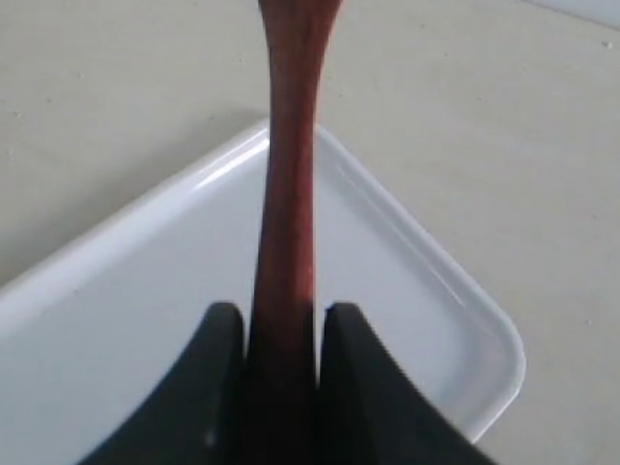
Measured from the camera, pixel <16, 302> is 13.3 in away.
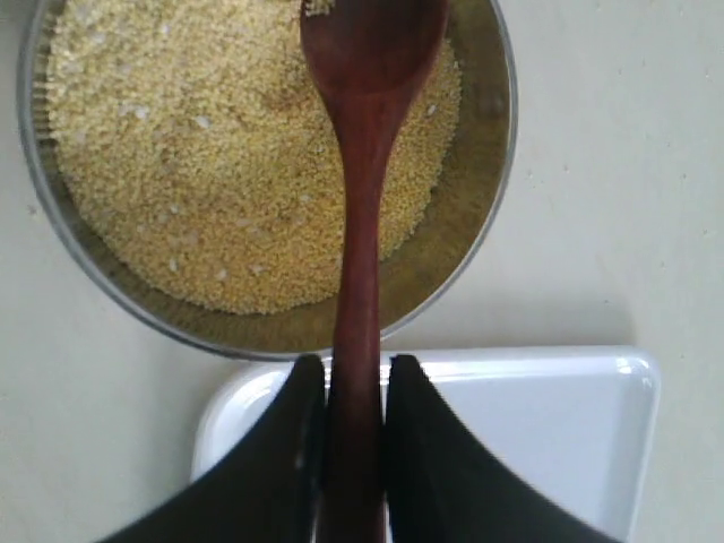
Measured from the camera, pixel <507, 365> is 10.9 in away.
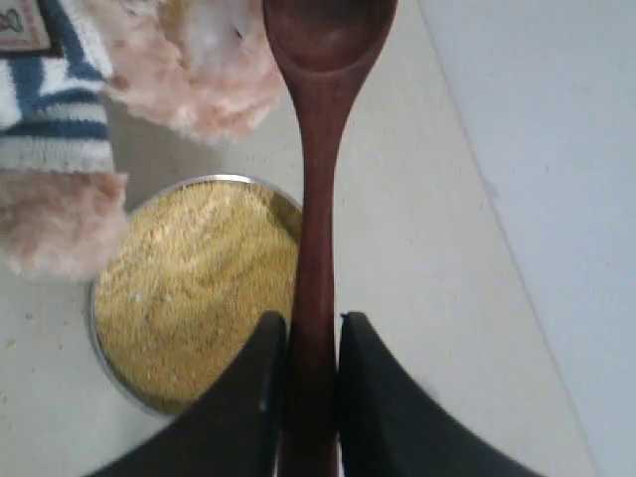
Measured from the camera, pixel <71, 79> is 7.0 in away.
